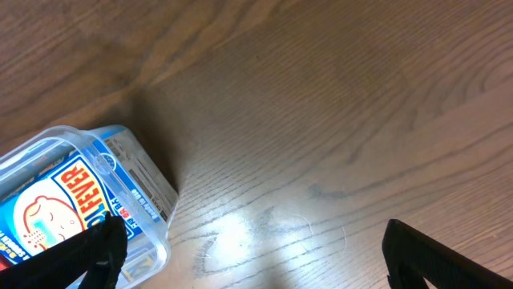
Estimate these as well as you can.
1. Tell me whether the container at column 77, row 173 is left or right of the end effector.
Should be left.
